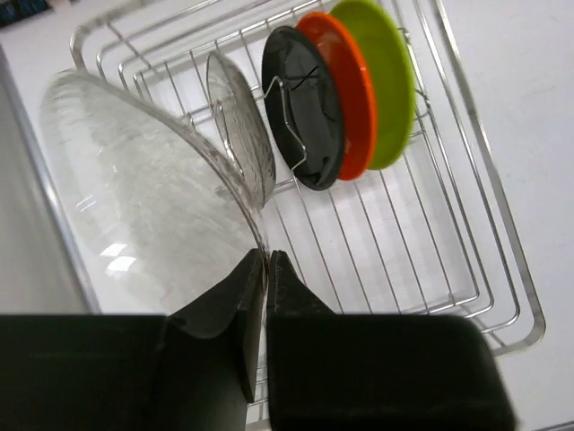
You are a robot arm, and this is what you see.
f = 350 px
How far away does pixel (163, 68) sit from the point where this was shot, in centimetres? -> 40.9 centimetres
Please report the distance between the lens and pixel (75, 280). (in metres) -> 0.451 metres
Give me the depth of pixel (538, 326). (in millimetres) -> 409 millimetres
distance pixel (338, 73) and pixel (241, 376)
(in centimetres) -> 25.7 centimetres
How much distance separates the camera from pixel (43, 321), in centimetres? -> 3.4 centimetres
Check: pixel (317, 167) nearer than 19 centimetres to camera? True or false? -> false
